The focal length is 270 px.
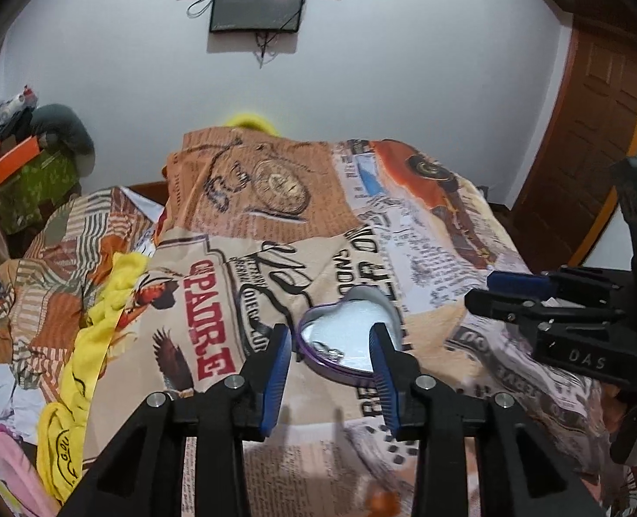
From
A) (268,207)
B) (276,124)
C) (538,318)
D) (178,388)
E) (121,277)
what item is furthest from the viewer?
(276,124)

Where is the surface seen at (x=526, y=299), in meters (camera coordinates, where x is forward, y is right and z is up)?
(0.120, 0.121, -0.024)

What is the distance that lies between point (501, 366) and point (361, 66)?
1.38m

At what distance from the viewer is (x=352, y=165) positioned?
70.6cm

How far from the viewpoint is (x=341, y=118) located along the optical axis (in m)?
1.27

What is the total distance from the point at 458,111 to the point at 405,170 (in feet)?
3.67

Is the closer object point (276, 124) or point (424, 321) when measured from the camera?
point (424, 321)

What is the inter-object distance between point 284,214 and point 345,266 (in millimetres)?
215

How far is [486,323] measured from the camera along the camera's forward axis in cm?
25.1

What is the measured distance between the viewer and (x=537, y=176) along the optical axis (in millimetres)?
1499

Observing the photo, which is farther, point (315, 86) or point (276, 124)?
point (276, 124)

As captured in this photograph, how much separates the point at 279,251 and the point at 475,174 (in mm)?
1850

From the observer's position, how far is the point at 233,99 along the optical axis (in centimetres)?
108.5

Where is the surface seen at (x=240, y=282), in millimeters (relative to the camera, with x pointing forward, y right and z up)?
(288, -87, -26)

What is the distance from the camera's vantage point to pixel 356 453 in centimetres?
17.6

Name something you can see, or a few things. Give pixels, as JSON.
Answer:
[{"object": "wooden door", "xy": [592, 136]}]

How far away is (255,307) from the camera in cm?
26.9

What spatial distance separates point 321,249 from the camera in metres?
0.41
